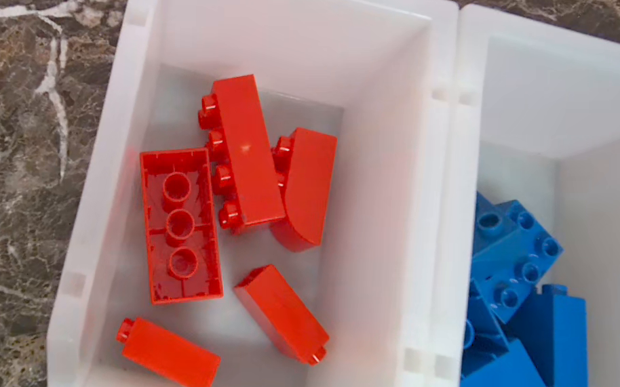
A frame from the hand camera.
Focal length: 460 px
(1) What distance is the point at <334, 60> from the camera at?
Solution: 21.9 cm, roughly.
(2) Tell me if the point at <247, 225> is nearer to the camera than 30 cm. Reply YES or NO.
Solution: YES.
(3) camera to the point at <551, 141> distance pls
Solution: Depth: 27.3 cm.
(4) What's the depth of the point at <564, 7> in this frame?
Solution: It's 32.4 cm away.
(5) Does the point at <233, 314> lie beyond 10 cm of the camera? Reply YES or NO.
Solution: YES.
